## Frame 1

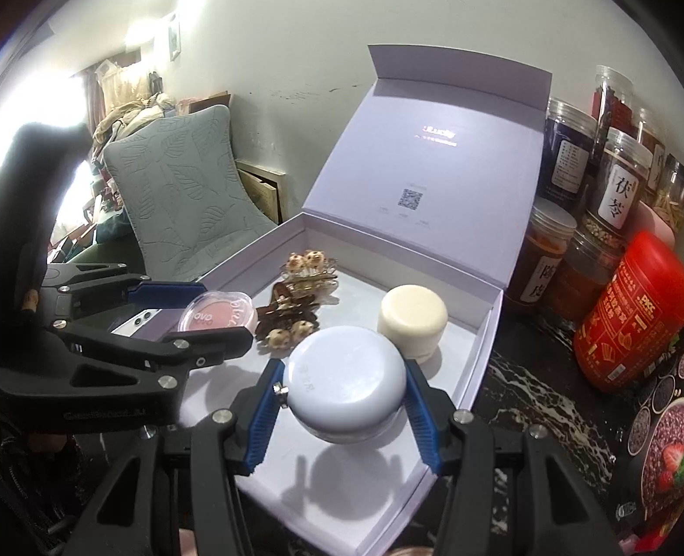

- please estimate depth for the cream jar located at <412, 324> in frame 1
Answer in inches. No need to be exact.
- 7 inches
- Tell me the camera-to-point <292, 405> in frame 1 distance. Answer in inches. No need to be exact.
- 4 inches
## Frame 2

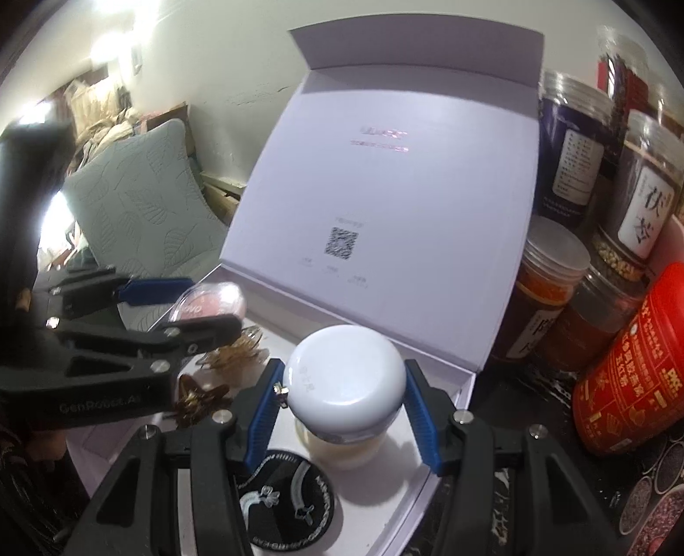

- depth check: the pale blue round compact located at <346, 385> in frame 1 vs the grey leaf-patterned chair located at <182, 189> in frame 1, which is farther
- the grey leaf-patterned chair
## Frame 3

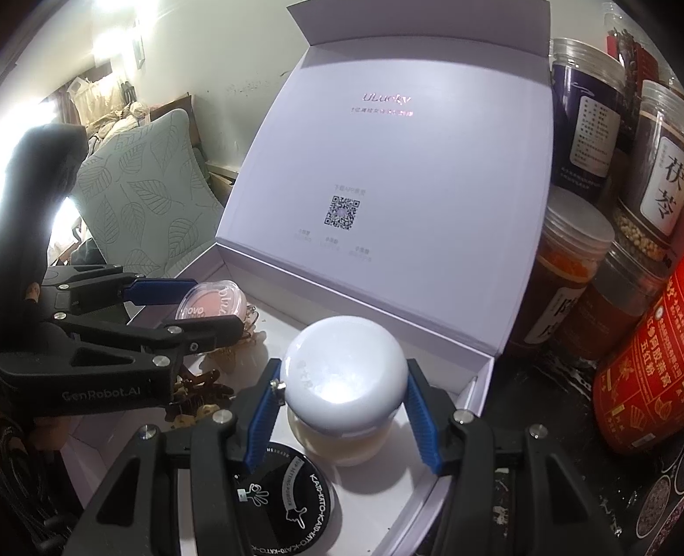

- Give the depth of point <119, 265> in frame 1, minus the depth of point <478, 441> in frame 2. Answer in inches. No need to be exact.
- 3 inches
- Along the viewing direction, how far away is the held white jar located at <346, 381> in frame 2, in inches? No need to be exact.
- 4 inches
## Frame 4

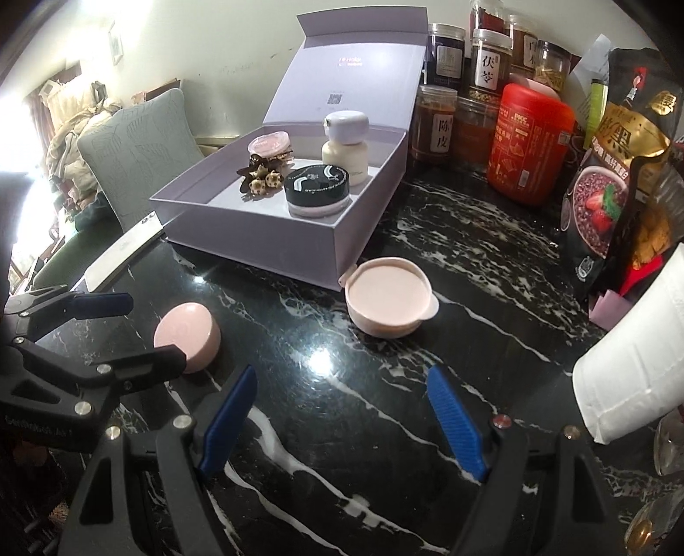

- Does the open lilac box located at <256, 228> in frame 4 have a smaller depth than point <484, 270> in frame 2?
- no
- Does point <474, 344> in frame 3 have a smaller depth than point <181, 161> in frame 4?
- yes
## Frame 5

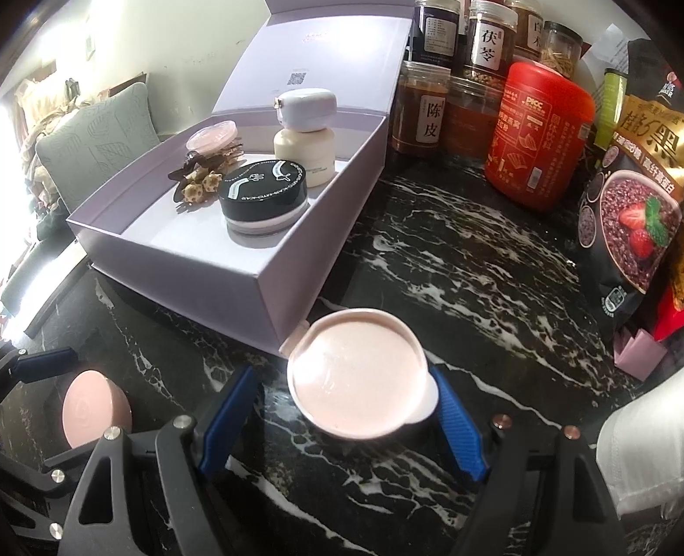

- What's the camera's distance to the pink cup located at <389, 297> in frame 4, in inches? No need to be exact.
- 7 inches
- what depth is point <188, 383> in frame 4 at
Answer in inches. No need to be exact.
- 6 inches
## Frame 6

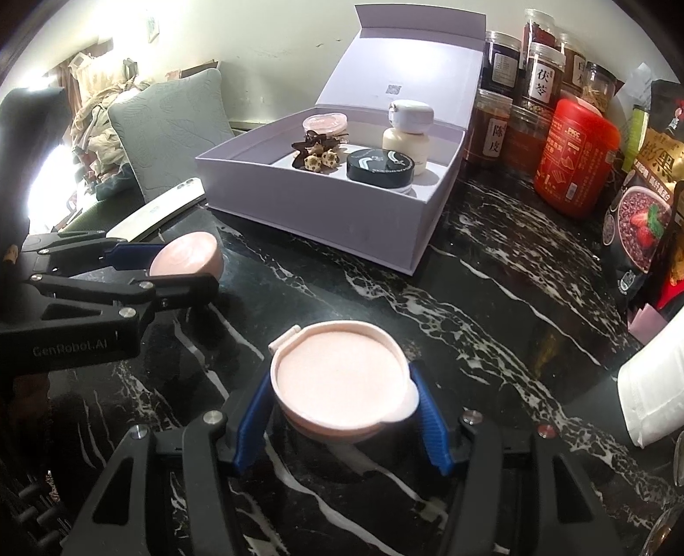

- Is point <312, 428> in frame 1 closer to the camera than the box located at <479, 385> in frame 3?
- yes
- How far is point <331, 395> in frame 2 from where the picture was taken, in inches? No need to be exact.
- 3 inches
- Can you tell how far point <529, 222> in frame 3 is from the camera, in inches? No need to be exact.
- 4 inches
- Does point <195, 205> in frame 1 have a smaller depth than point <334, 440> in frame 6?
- no
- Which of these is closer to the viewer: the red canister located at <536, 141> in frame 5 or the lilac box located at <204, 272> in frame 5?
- the lilac box
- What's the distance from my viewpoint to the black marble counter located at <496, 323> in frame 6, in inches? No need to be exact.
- 6 inches
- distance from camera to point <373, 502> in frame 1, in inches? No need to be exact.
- 5 inches
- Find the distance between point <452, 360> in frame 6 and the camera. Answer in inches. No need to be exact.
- 6 inches
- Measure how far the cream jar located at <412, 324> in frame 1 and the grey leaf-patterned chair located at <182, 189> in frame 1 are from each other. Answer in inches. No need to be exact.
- 32 inches
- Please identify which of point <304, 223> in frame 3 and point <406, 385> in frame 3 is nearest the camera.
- point <406, 385> in frame 3
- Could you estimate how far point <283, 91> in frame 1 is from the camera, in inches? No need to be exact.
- 25 inches
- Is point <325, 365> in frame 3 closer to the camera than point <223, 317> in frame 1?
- yes
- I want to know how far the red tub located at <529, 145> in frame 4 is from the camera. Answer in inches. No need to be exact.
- 9 inches
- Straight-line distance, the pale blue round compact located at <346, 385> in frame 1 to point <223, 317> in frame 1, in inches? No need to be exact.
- 4 inches
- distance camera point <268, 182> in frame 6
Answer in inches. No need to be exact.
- 8 inches
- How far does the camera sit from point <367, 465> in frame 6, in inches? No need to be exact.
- 4 inches
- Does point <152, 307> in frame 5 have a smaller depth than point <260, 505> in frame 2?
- no
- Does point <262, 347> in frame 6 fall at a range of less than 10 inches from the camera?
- yes
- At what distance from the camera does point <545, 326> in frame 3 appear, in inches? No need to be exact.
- 6 inches
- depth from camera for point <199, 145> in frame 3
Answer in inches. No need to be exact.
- 36 inches
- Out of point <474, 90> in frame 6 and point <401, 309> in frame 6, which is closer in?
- point <401, 309> in frame 6
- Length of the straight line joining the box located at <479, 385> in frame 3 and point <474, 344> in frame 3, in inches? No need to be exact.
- 1 inch
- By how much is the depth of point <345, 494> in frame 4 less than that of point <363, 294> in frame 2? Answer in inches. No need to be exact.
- 2 inches
